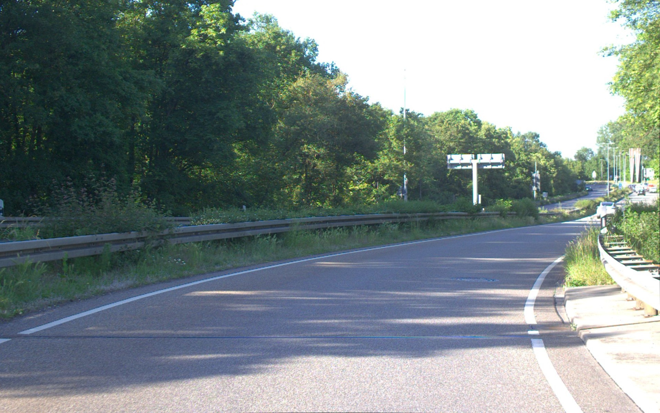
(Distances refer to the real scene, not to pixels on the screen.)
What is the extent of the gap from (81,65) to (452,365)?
29.2m

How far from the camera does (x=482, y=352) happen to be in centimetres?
1156

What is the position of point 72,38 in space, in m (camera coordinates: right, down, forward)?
(-7.80, -4.97, 35.94)

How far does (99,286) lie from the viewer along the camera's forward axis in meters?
15.7

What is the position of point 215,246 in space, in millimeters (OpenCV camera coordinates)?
(-2222, 859, 23287)

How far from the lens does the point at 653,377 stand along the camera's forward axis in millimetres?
9713

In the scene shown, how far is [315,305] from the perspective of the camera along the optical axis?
15573 millimetres

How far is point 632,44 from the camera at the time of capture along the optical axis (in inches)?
1392

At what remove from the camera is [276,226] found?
27351 mm

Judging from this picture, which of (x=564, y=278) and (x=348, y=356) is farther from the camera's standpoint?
(x=564, y=278)

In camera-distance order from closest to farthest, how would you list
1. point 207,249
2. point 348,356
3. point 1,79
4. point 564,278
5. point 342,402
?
point 342,402, point 348,356, point 207,249, point 564,278, point 1,79

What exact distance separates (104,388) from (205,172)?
45.4m

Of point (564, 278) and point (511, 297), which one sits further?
point (564, 278)

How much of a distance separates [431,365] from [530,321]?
4181 mm

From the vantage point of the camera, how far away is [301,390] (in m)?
8.97

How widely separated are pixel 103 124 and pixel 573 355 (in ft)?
95.6

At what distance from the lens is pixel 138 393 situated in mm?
8561

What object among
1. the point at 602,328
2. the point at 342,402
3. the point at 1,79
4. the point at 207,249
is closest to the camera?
the point at 342,402

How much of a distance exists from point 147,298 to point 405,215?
87.7ft

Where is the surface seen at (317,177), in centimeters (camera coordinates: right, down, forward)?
(-63, -152, 7199)

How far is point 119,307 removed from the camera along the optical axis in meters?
14.3

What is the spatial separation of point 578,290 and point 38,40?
21.9 m

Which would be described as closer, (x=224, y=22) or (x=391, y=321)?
(x=391, y=321)
